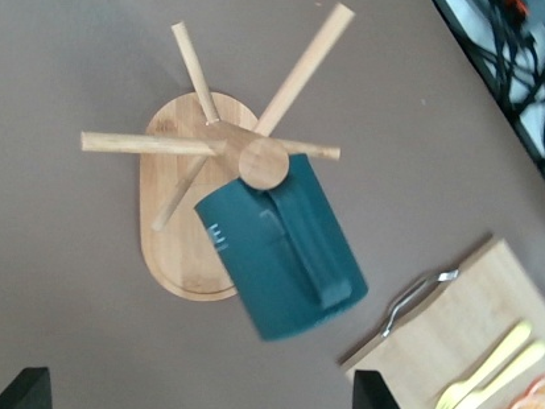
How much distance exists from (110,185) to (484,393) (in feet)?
1.679

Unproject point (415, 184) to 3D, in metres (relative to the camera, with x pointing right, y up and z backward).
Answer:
(0.158, 0.023, -0.582)

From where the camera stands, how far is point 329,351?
604 mm

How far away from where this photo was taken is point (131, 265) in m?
0.526

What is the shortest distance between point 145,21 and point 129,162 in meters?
0.137

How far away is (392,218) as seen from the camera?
585 mm

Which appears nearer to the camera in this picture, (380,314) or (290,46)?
(290,46)

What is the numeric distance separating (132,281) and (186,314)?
7.0cm

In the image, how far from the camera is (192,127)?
1.637ft

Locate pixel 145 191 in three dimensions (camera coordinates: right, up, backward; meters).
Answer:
(-0.127, 0.012, -0.504)

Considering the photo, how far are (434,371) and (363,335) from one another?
0.099 m

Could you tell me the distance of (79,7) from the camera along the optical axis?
462mm

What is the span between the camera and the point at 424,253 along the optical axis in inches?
23.79

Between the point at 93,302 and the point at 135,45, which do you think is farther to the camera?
the point at 93,302

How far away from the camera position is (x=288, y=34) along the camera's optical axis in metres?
0.514

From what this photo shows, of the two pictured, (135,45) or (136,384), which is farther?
(136,384)

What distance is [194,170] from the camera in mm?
423

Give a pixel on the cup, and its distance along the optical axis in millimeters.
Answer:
(279, 247), 283 millimeters
